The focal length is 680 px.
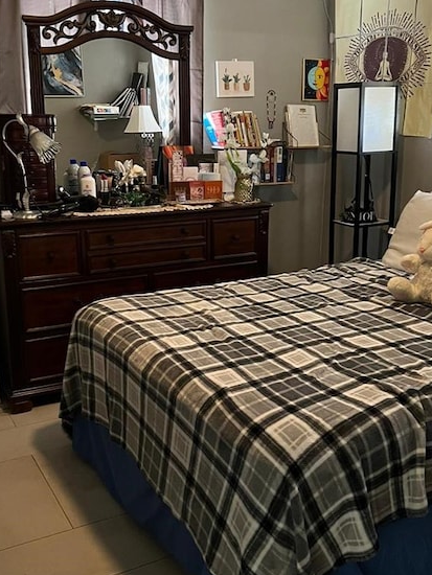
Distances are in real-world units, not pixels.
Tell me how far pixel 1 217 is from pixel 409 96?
2.34 meters

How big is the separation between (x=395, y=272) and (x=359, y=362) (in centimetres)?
115

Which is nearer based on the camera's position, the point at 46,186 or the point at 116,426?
the point at 116,426

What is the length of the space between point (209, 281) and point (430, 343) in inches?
65.7

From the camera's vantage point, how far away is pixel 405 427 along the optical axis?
6.04 feet

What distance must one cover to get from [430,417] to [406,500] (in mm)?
234

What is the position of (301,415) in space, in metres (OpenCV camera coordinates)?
(0.23, 0.34, 1.83)

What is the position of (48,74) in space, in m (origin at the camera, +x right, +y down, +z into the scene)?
(-0.87, -1.10, 3.52)

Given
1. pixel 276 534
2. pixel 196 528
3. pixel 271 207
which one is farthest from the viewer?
pixel 271 207

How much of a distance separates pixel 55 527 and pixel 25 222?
1417 millimetres

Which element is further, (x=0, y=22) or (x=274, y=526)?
(x=0, y=22)

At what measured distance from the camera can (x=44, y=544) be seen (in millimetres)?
2342

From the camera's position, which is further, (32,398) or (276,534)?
(32,398)

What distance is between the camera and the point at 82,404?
2.75 metres

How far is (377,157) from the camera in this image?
421 centimetres

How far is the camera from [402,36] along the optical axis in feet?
12.6

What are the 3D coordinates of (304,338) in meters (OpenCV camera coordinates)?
(0.31, 0.18, 2.37)

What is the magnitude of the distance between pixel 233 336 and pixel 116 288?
4.18 ft

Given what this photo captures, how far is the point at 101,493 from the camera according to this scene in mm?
2630

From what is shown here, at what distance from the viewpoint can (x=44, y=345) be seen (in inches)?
132

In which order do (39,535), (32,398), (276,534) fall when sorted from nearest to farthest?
(276,534), (39,535), (32,398)

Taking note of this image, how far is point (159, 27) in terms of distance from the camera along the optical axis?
373cm

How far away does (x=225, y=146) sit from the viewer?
4013 millimetres
